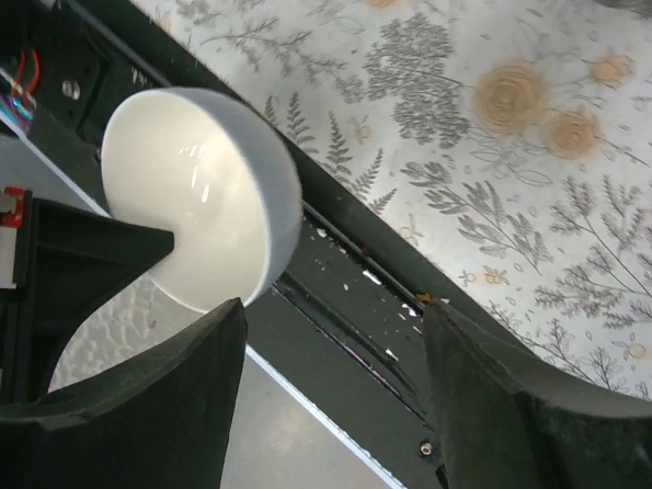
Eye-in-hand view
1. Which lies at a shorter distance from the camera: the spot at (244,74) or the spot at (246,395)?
the spot at (244,74)
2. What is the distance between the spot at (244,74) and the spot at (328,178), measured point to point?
roughly 10 centimetres
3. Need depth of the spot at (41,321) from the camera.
roughly 22 centimetres
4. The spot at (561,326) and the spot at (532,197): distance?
roughly 9 centimetres
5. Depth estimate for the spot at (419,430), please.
roughly 35 centimetres
